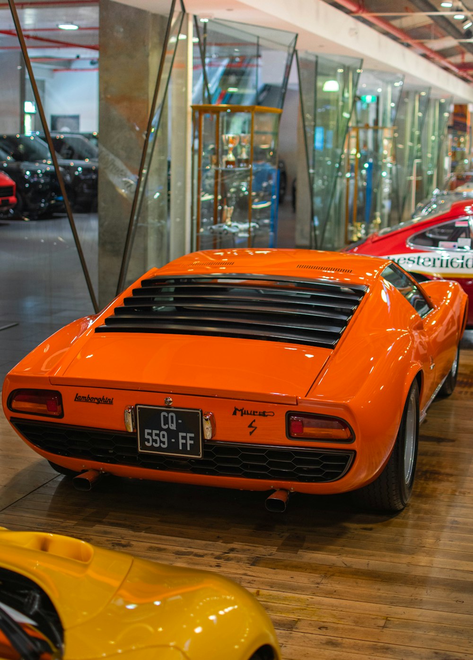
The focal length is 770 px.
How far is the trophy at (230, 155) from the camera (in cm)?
892.2
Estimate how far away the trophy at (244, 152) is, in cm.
891.4
